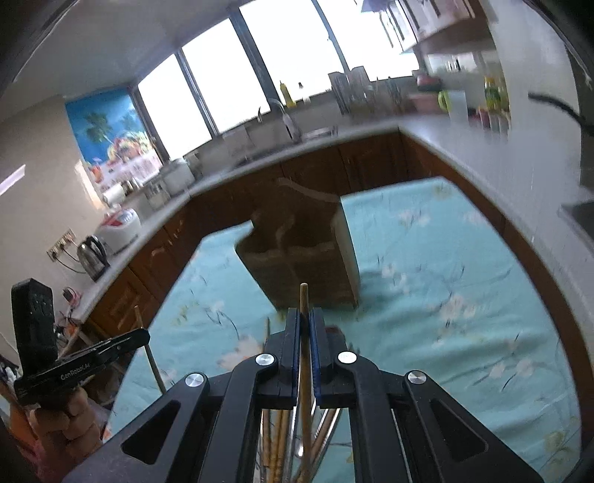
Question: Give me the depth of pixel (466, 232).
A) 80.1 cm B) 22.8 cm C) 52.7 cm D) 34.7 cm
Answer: D

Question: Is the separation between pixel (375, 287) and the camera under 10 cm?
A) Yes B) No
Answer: B

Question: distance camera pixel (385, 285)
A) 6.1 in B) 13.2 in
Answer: B

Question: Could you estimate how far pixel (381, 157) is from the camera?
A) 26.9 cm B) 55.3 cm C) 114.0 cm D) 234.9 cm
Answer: C

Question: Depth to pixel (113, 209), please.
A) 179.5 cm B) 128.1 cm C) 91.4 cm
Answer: B

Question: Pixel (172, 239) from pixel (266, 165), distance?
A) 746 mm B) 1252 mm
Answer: A

